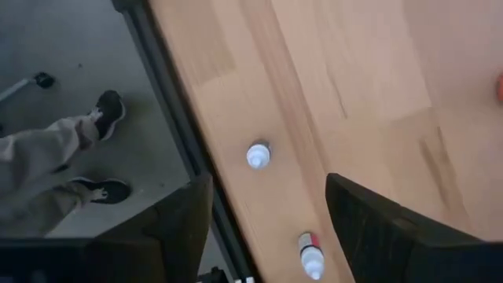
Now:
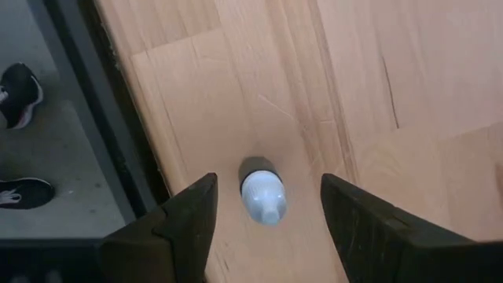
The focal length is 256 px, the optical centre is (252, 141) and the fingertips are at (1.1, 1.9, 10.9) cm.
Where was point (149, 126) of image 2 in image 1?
[203, 129]
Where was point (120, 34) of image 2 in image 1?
[184, 75]
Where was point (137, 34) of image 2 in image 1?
[193, 74]
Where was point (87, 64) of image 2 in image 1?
[169, 92]
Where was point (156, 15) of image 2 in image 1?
[202, 65]
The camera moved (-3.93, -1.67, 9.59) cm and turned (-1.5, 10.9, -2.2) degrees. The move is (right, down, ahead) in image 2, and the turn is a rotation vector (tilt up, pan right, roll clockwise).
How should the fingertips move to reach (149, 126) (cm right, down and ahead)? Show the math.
Same point in image 1: (203, 129)
Lens distortion: small
Corrected for the turn = (203, 129) rotated by (1.5, -10.9, 2.2) degrees = (150, 118)
Parallax in y = 118 - 126 = -8 px, too small to triangulate
Depth ~ 13.1 cm
Right of the camera = (x - centre x) * depth / focal length = (149 - 252) * 13.1 / 256 = -5.3 cm
Down from the camera = (y - centre y) * depth / focal length = (126 - 141) * 13.1 / 256 = -0.8 cm
From the fingertips = (right, down, depth) - fingertips = (-5.3, -0.8, 13.1) - (1.1, 1.9, 10.9) = (-6.4, -2.7, 2.2) cm
Would the fingertips close on that exact spot? no
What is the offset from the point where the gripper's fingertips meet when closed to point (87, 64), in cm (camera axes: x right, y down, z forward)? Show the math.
Same point in image 1: (169, 92)
Lens distortion: small
Corrected for the turn = (169, 92) rotated by (1.5, -10.9, 2.2) degrees = (113, 76)
Parallax in x = 113 - 87 = 26 px
Pixels from centre = 113 - 252 = -139 px
Depth = (focal length * move right - pixels from centre * move ahead) / parallax = (256 * (-3.93) - (-139) * 9.59) / 26 = (-1006.08 - (-1333.01)) / 26 = 326.93 / 26 = 12.6 cm
Right of the camera = (x - centre x) * depth / focal length = (87 - 252) * 12.6 / 256 = -8.1 cm
Down from the camera = (y - centre y) * depth / focal length = (64 - 141) * 12.6 / 256 = -3.8 cm
From the fingertips = (right, down, depth) - fingertips = (-8.1, -3.8, 12.6) - (1.1, 1.9, 10.9) = (-9.2, -5.7, 1.7) cm
Would the fingertips close on that exact spot? no
